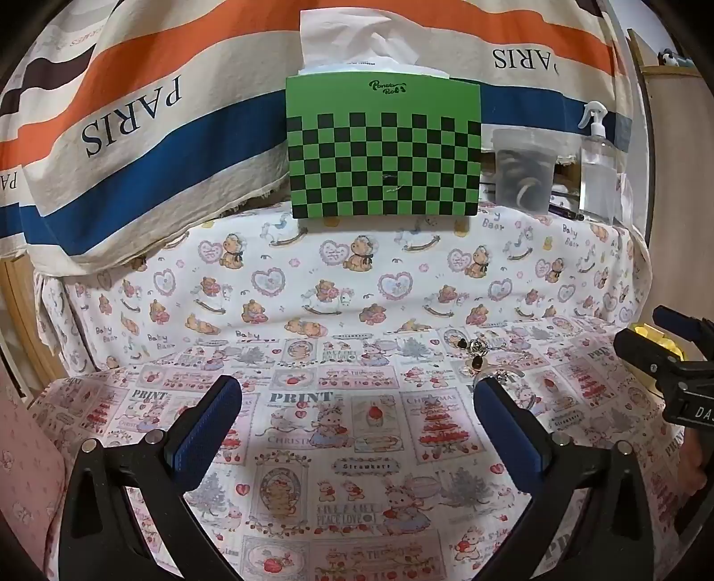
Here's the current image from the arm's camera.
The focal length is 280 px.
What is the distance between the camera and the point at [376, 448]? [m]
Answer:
The estimated depth of the point at [376, 448] from the camera is 0.173 metres.
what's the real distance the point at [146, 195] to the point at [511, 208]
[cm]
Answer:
The point at [146, 195] and the point at [511, 208] are 40.2 centimetres apart.
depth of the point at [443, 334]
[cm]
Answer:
The distance between the lens and the point at [443, 334] is 30.3 centimetres.
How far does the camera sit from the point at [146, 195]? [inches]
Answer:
From the lens, the point at [146, 195] is about 8.0 inches away.
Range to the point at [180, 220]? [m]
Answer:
The point at [180, 220] is at a depth of 0.237 metres.
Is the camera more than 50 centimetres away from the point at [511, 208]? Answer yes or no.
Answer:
No
